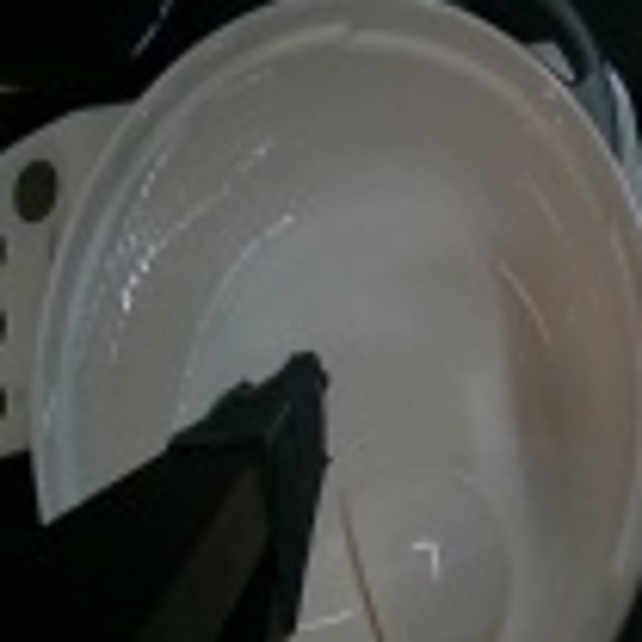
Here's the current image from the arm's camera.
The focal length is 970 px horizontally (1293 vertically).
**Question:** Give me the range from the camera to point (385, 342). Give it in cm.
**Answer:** It's 23.0 cm away.

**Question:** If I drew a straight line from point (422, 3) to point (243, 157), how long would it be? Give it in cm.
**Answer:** They're about 4.7 cm apart.

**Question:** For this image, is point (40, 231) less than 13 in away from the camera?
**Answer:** Yes

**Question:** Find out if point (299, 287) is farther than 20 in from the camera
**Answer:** No

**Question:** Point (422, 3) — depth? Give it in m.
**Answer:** Point (422, 3) sits about 0.192 m away.

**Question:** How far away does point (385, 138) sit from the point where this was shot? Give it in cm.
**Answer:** 21.3 cm.

